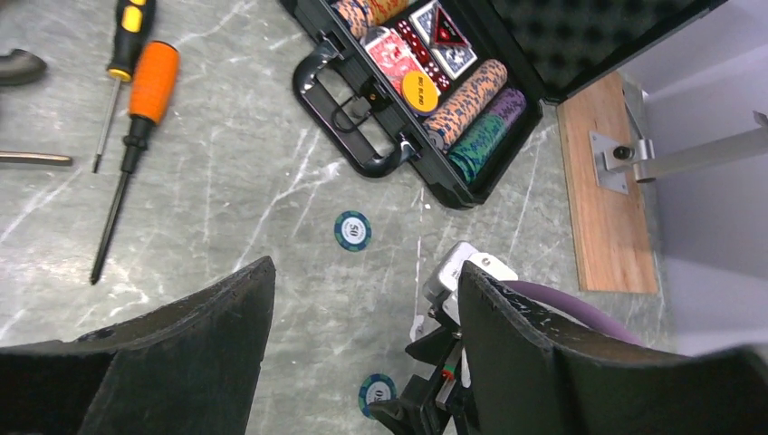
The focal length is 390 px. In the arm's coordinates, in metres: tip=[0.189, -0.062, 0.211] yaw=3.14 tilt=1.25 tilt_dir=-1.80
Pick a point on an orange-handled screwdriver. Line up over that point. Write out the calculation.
Orange-handled screwdriver: pixel (153, 79)
Where the gripper would land: (233, 301)
Offset right in the image ≈ -0.084 m
Offset up in the image ≈ 0.156 m
Image right, in the arm's axes = (cos(yaw), sin(yaw)) = (cos(3.14), sin(3.14)) = (-1.000, 0.002)
Image up, in the arm's axes = (-sin(yaw), cos(yaw)) = (-0.002, -1.000)
Move = offset right × image right + offset up × image up = -0.084 × (-1.000, 0.002) + 0.156 × (-0.002, -1.000) = (0.084, -0.156) m
Goal = tip + move = (0.189, -0.062) + (0.084, -0.156) = (0.273, -0.218) m
Length of the move = √(0.084² + (-0.156)²) = 0.177 m
Lined up to begin with (within 0.02 m)? 0.177 ≥ 0.02, so no
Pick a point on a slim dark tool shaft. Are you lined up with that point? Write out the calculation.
Slim dark tool shaft: pixel (108, 233)
Where the gripper would land: (233, 301)
Offset right in the image ≈ -0.092 m
Offset up in the image ≈ 0.041 m
Image right, in the arm's axes = (cos(yaw), sin(yaw)) = (cos(3.14), sin(3.14)) = (-1.000, 0.002)
Image up, in the arm's axes = (-sin(yaw), cos(yaw)) = (-0.002, -1.000)
Move = offset right × image right + offset up × image up = -0.092 × (-1.000, 0.002) + 0.041 × (-0.002, -1.000) = (0.092, -0.041) m
Goal = tip + move = (0.189, -0.062) + (0.092, -0.041) = (0.281, -0.103) m
Length of the move = √(0.092² + (-0.041)²) = 0.101 m
Lined up (within 0.02 m)? 0.101 ≥ 0.02, so no
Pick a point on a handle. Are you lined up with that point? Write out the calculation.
Handle: pixel (374, 167)
Where the gripper would land: (233, 301)
Offset right in the image ≈ 0.114 m
Offset up in the image ≈ 0.136 m
Image right, in the arm's axes = (cos(yaw), sin(yaw)) = (cos(3.14), sin(3.14)) = (-1.000, 0.002)
Image up, in the arm's axes = (-sin(yaw), cos(yaw)) = (-0.002, -1.000)
Move = offset right × image right + offset up × image up = 0.114 × (-1.000, 0.002) + 0.136 × (-0.002, -1.000) = (-0.114, -0.136) m
Goal = tip + move = (0.189, -0.062) + (-0.114, -0.136) = (0.075, -0.198) m
Length of the move = √((-0.114)² + (-0.136)²) = 0.177 m
Lined up (within 0.02 m)? 0.177 ≥ 0.02, so no
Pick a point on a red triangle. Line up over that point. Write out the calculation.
Red triangle: pixel (446, 35)
Where the gripper would land: (233, 301)
Offset right in the image ≈ 0.205 m
Offset up in the image ≈ 0.331 m
Image right, in the arm's axes = (cos(yaw), sin(yaw)) = (cos(3.14), sin(3.14)) = (-1.000, 0.002)
Image up, in the arm's axes = (-sin(yaw), cos(yaw)) = (-0.002, -1.000)
Move = offset right × image right + offset up × image up = 0.205 × (-1.000, 0.002) + 0.331 × (-0.002, -1.000) = (-0.206, -0.331) m
Goal = tip + move = (0.189, -0.062) + (-0.206, -0.331) = (-0.017, -0.393) m
Length of the move = √((-0.206)² + (-0.331)²) = 0.390 m
Lined up to begin with (within 0.02 m)? 0.390 ≥ 0.02, so no
